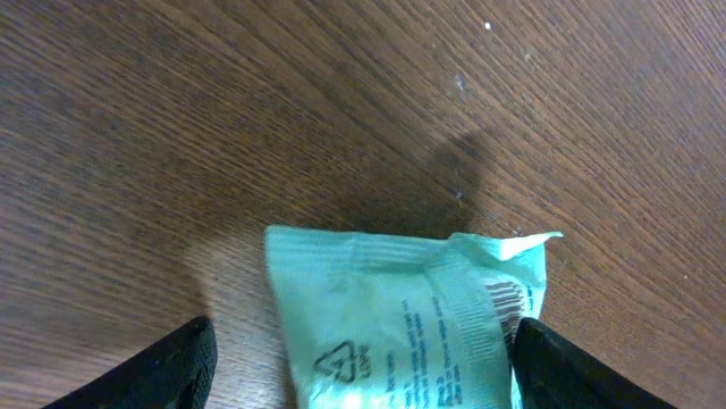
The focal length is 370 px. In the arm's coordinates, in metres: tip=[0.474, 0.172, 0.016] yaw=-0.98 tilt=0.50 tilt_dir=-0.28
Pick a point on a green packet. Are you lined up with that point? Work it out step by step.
Green packet: at (404, 307)
Going straight down, the gripper lands at: (358, 338)
Offset right in the image ≈ 0.010 m
Offset up in the image ≈ 0.009 m
Image right, in the arm's axes = (cos(yaw), sin(yaw)) = (cos(-0.98), sin(-0.98)) = (0.557, -0.830)
Image up, in the arm's axes = (-sin(yaw), cos(yaw)) = (0.830, 0.557)
Move = offset right × image right + offset up × image up = 0.010 × (0.557, -0.830) + 0.009 × (0.830, 0.557) = (0.013, -0.003) m
New position = tip + move = (0.474, 0.172) + (0.013, -0.003) = (0.487, 0.169) m
Length of the move = √(0.013² + (-0.003)²) = 0.013 m
Lined up (within 0.02 m)? 0.013 < 0.02, so yes
